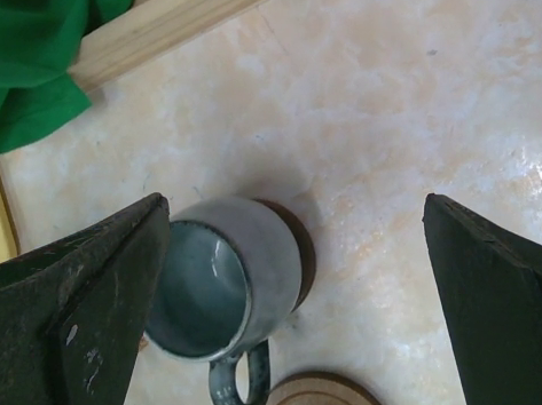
[request] how far away is the brown coaster at (311, 392) from the camera in this shot
Answer in cm. Leave out the unit.
[reply] 31.0
[request] How far should you strafe to line up with the brown coaster at (311, 392)? Answer in cm.
[reply] 0.5 to the right
